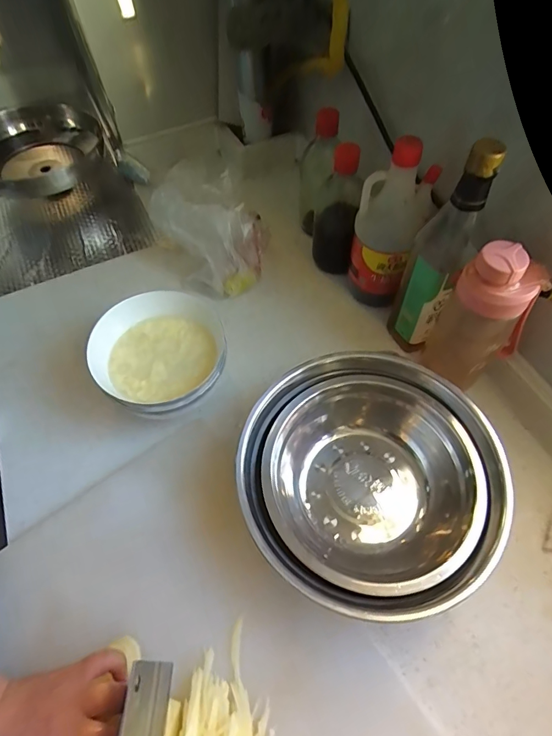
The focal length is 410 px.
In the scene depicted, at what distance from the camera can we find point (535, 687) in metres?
0.368

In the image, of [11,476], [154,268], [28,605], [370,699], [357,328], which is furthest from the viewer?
[154,268]

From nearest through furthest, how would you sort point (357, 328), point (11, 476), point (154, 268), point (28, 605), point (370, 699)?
point (370, 699) < point (28, 605) < point (11, 476) < point (357, 328) < point (154, 268)

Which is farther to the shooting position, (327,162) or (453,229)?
(327,162)

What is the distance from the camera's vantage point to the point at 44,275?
67.2cm

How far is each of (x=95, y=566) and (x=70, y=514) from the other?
0.209 ft

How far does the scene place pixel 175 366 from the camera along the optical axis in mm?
471

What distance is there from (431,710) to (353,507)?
179mm

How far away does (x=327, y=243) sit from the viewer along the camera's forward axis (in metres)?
0.604

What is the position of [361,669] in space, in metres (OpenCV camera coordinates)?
(0.077, 0.271, 0.371)

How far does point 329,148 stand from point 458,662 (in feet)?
2.024

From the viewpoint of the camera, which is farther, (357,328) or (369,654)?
(357,328)

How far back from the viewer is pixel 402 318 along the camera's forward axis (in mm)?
520

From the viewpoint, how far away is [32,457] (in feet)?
1.622

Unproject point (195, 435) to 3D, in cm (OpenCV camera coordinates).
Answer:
(-9.6, 8.0, 49.1)

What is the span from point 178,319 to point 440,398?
0.318 meters

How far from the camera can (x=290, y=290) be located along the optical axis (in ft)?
2.035

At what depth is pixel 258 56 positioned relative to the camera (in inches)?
26.94

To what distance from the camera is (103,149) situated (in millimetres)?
801

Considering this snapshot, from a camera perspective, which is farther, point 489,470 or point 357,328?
point 357,328

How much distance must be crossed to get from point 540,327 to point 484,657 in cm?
34.5

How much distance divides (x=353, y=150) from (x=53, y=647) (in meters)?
0.617

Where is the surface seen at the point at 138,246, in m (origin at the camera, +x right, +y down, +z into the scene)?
(-0.229, -0.203, 0.688)
